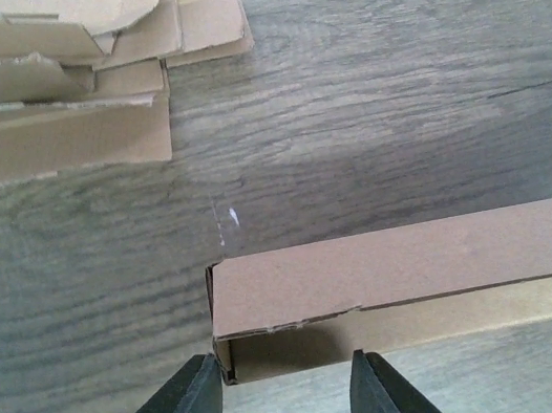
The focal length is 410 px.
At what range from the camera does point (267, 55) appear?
0.284m

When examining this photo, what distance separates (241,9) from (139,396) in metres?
0.250

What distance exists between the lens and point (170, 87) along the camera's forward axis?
274 mm

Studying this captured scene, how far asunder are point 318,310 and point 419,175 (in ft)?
0.628

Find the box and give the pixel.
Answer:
(417,272)

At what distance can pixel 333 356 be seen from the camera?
9.1 cm

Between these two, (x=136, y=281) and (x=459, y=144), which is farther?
(x=459, y=144)

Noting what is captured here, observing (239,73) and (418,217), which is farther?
(239,73)

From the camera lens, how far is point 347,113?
27.2cm

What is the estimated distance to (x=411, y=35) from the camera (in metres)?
0.293

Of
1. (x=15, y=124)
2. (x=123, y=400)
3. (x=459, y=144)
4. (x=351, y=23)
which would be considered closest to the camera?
(x=123, y=400)

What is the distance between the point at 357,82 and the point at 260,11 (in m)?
0.086

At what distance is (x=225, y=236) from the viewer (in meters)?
0.244

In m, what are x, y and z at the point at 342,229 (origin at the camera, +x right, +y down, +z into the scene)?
(0.040, 0.014, 0.247)

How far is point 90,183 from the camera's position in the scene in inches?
9.93

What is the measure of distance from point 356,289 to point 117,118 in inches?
7.86

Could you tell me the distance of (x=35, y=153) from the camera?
0.228 metres

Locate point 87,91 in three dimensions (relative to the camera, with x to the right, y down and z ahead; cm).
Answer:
(-11.4, -6.9, 25.4)
